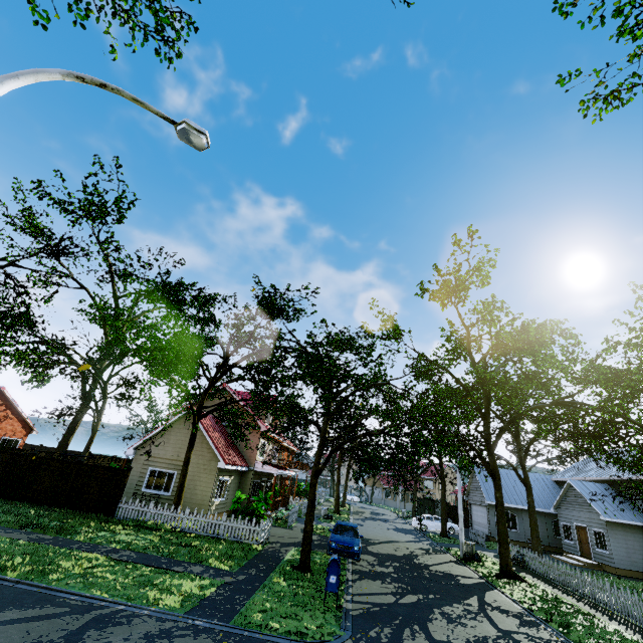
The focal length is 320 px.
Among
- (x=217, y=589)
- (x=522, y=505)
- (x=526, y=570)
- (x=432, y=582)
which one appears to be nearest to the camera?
(x=217, y=589)

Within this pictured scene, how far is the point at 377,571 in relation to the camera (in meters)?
15.1

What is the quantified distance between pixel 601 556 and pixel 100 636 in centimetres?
3144

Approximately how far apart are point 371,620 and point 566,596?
12.0 m

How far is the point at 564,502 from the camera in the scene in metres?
27.7

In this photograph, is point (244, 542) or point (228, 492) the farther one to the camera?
point (228, 492)

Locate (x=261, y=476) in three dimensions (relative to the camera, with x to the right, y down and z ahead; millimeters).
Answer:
(-5151, 13375, 27703)

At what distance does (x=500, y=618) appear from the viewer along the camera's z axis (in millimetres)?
11273

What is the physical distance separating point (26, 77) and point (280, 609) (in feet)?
41.8

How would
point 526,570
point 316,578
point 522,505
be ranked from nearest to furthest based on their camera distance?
point 316,578
point 526,570
point 522,505

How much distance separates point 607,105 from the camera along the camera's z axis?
10.1 metres

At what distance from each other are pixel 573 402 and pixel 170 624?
68.5 ft

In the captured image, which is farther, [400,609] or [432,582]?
[432,582]

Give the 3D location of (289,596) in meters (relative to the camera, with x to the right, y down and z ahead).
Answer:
(-1.01, 8.77, 10.27)

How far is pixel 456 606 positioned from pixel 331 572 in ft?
18.2

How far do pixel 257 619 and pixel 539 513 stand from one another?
1295 inches

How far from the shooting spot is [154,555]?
1227 centimetres

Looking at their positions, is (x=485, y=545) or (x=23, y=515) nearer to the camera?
(x=23, y=515)

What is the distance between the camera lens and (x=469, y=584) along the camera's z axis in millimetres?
15195

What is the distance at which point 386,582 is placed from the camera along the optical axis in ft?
44.6

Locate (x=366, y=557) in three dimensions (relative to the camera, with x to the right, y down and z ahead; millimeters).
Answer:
(2460, 12962, 17688)

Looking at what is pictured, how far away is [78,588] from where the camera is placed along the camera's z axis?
28.8 ft

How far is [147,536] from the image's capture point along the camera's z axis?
1452cm
